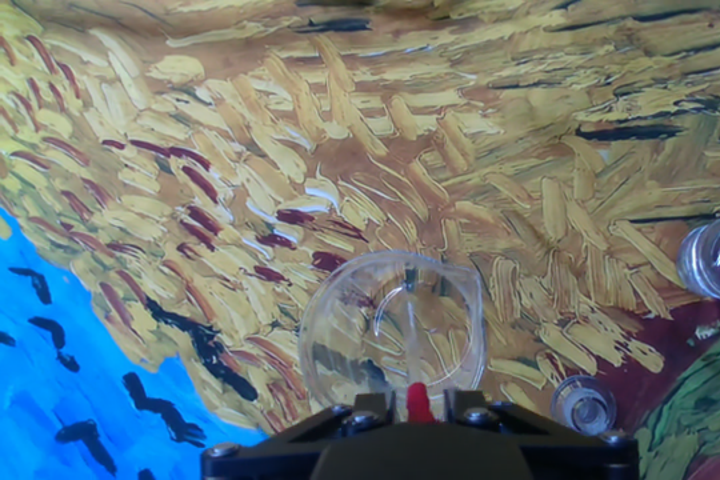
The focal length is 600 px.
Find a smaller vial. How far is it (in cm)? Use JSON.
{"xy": [582, 400], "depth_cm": 36.4}
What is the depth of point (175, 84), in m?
0.410
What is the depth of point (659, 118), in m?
0.377
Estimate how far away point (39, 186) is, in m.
0.413
